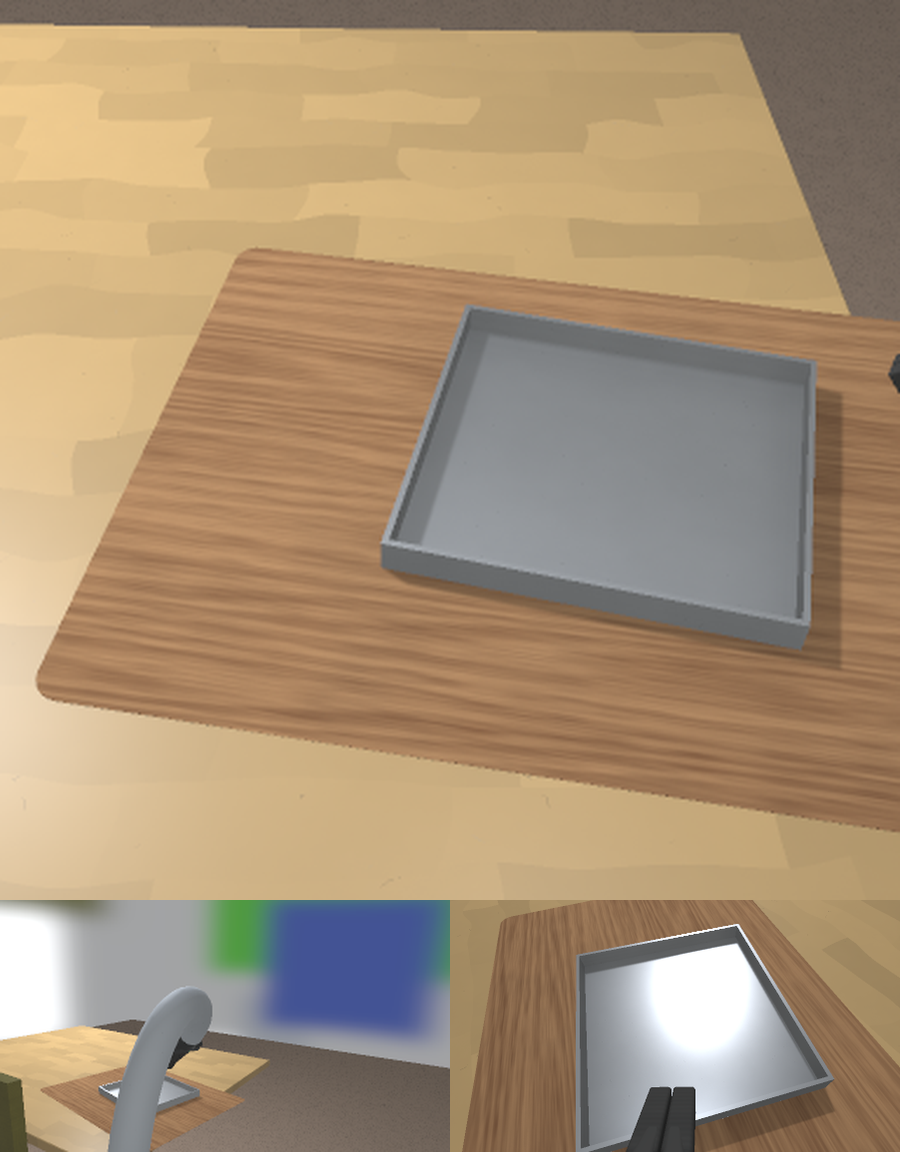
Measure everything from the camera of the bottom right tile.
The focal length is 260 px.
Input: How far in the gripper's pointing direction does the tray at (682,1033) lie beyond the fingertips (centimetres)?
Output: approximately 17.6 centimetres
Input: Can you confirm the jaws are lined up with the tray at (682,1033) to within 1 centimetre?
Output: no
